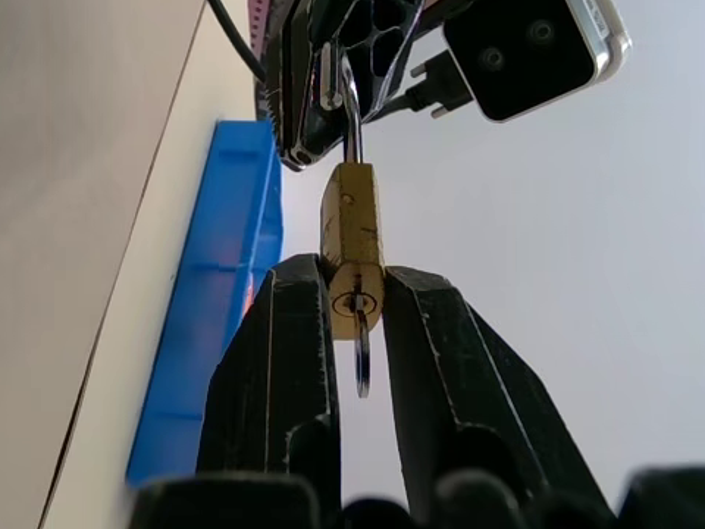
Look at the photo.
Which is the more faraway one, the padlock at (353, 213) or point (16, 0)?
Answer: Point (16, 0).
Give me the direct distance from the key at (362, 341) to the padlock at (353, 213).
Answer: 0.9 in.
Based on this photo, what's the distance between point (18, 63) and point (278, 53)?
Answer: 5.4 in.
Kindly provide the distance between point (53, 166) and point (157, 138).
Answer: 5.5 in.
